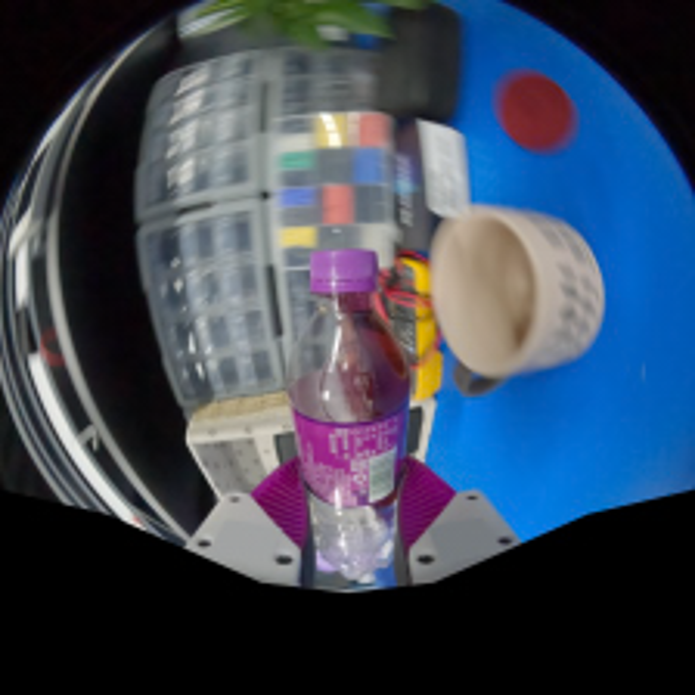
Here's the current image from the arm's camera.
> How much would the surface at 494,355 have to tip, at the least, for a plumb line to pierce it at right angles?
87 degrees
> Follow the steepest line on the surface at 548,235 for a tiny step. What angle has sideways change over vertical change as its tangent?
4 degrees
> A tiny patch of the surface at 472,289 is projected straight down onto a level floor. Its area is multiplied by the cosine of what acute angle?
87 degrees
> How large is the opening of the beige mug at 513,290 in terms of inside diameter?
8.6 cm
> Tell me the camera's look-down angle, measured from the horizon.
13 degrees
